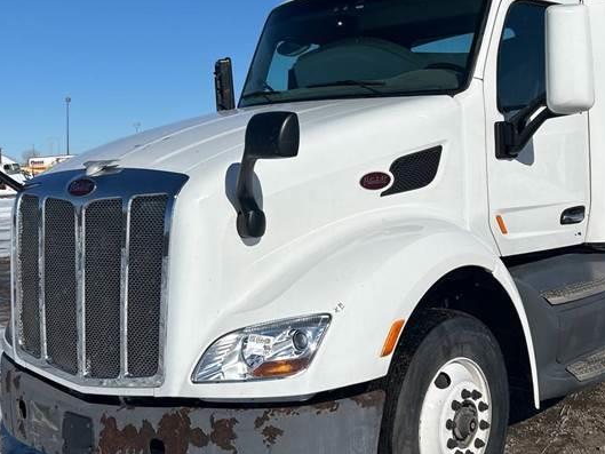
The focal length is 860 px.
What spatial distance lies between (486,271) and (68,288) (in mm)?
1832

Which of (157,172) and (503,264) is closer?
(157,172)

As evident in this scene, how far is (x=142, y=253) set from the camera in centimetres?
342

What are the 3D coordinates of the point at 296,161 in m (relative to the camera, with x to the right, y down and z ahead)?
(-0.02, -0.27, 3.56)

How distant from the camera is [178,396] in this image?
333 cm

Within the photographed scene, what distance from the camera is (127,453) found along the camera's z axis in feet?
11.2

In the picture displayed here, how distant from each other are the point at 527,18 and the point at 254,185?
216cm

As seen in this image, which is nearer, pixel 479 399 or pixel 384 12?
pixel 479 399

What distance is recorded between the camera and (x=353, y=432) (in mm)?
3279

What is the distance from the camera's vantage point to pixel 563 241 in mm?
4852

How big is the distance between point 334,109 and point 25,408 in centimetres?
192

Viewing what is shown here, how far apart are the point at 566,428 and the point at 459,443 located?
5.13 feet

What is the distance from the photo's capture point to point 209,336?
332 cm

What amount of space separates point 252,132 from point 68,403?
1374 millimetres

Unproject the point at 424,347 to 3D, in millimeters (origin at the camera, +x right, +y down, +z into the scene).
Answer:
(501, 487, 3531)

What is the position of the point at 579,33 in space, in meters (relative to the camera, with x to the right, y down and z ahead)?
(1.31, -0.92, 3.95)

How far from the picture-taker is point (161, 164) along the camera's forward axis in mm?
3610

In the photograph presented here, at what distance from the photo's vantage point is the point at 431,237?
144 inches

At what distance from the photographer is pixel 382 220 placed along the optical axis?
3.78 m

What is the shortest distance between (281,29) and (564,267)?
217 centimetres

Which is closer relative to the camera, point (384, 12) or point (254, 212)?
point (254, 212)
